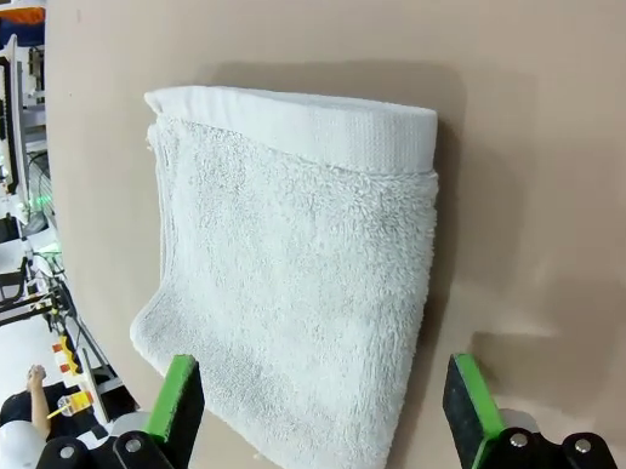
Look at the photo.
What is the distance between the spot at pixel (134,223) and the spot at pixel (478,364), measured point to point?
(A) 31.7 centimetres (B) 16.1 centimetres
(A)
Distance between the spot at pixel (511,110) and the spot at pixel (245,224) please
(A) 6.9 centimetres (B) 2.5 centimetres (C) 11.4 centimetres (D) 4.2 centimetres
(C)
please estimate depth for the spot at pixel (134,223)
(A) 36.6 centimetres (B) 18.6 centimetres (C) 9.4 centimetres
(A)
